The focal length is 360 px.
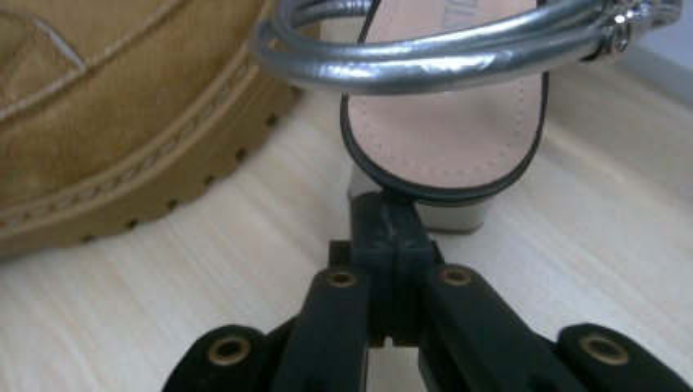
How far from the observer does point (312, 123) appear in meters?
0.158

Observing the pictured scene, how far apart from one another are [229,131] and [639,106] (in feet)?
0.526

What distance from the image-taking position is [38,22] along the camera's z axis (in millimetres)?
102

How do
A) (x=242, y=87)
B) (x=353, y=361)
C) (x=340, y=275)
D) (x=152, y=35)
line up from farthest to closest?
(x=242, y=87)
(x=152, y=35)
(x=340, y=275)
(x=353, y=361)

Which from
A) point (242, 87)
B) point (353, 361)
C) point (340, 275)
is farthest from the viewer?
point (242, 87)

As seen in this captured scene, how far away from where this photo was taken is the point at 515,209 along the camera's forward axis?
0.439 ft

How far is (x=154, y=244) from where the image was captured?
0.151 metres

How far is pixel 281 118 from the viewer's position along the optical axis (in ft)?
0.526

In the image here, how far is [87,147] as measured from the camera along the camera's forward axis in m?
0.116

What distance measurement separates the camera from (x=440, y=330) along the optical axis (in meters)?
0.063

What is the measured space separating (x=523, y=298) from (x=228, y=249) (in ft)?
0.373

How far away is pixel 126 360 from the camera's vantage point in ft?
0.451

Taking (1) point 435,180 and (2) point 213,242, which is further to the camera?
(2) point 213,242

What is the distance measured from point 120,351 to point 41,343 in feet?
0.118

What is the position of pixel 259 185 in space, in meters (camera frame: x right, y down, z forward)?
(-0.037, -0.004, 0.152)

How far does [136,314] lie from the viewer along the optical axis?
0.468ft

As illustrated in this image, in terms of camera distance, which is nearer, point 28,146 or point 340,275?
point 340,275

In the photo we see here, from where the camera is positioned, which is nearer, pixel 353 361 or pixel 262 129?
pixel 353 361

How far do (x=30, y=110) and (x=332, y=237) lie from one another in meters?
0.104

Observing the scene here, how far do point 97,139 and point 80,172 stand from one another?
1.6cm

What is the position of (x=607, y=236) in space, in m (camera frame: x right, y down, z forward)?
(0.094, 0.014, 0.126)

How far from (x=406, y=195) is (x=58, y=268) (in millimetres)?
158

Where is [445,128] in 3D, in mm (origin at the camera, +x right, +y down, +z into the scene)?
(25, -17, 91)
